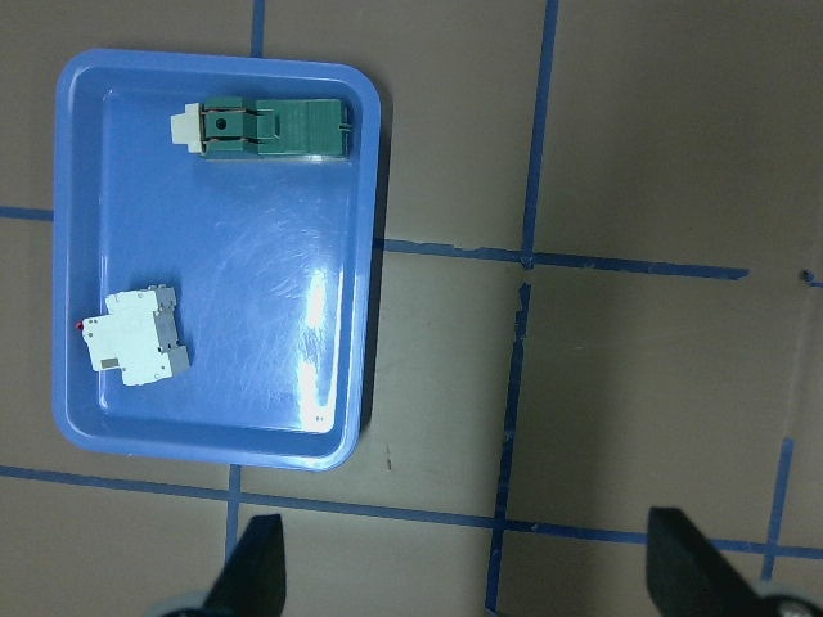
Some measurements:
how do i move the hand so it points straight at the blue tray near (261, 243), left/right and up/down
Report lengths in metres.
left by 0.147 metres, up by 0.075 metres
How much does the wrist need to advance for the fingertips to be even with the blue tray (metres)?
0.362 metres
